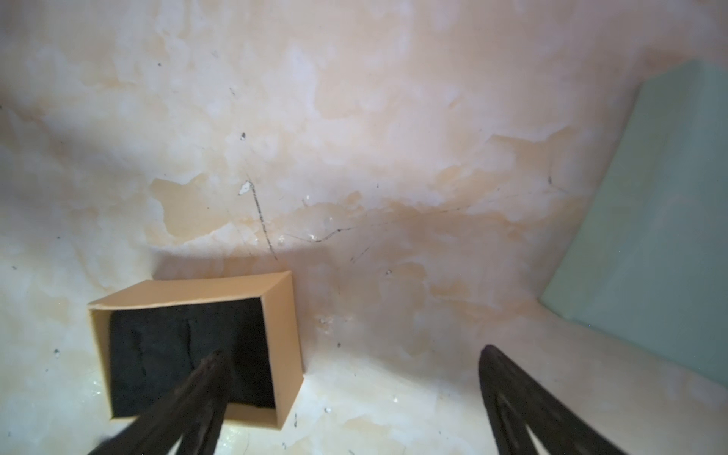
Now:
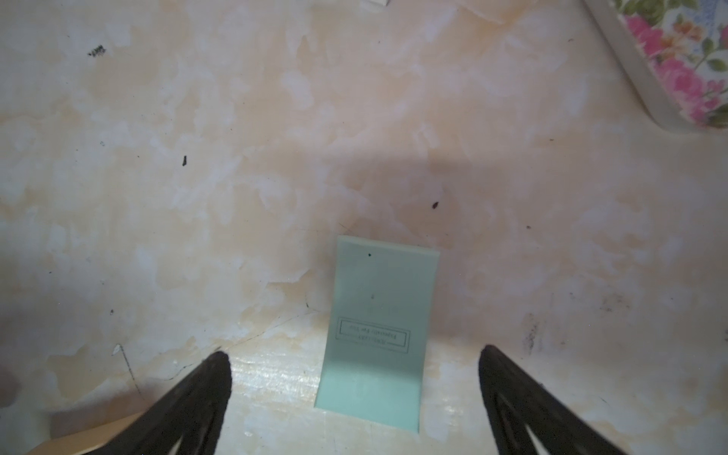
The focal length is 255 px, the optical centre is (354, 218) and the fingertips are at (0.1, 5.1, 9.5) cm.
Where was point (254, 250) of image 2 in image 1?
[480, 82]
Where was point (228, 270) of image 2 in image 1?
[431, 105]
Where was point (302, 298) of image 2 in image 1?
[543, 167]
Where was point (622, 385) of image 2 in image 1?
out of view
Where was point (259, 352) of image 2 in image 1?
[456, 233]
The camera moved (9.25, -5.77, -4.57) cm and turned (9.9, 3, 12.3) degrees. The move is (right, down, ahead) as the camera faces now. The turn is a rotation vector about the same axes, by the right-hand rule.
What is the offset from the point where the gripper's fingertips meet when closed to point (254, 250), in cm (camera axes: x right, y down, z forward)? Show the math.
In image 1: (480, 82)
Lens distortion: small
With the camera's turn undone = (480, 82) rotated by (-9.9, -3, -12.3) degrees = (431, 117)
Parallax in x = 431 - 254 = 177 px
Pixels from centre = 431 - 354 = 77 px
Depth = (focal length × move right - pixels from centre × move ahead) / parallax = (255 × 9.25 - 77 × (-4.57)) / 177 = (2358.75 - (-351.89)) / 177 = 2710.64 / 177 = 15.3 cm
Right of the camera = (x - centre x) × depth / focal length = (254 - 354) × 15.3 / 255 = -6.0 cm
Down from the camera = (y - centre y) × depth / focal length = (250 - 218) × 15.3 / 255 = 1.9 cm
From the fingertips = (right, down, depth) - fingertips = (-6.0, 1.9, 15.3) - (0.1, 5.1, 9.5) = (-6.1, -3.2, 5.8) cm
If I closed now, would that point be between the fingertips? no
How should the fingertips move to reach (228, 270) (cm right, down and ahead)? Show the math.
In image 1: (431, 105)
Lens distortion: small
With the camera's turn undone = (431, 105) rotated by (-9.9, -3, -12.3) degrees = (393, 144)
Parallax in x = 393 - 228 = 165 px
Pixels from centre = 393 - 354 = 39 px
Depth = (focal length × move right - pixels from centre × move ahead) / parallax = (255 × 9.25 - 39 × (-4.57)) / 165 = (2358.75 - (-178.23)) / 165 = 2536.98 / 165 = 15.4 cm
Right of the camera ≈ -7.6 cm
Down from the camera ≈ 2.9 cm
From the fingertips = (right, down, depth) - fingertips = (-7.6, 2.9, 15.4) - (0.1, 5.1, 9.5) = (-7.7, -2.2, 5.9) cm
If I closed now, would that point be between the fingertips? no
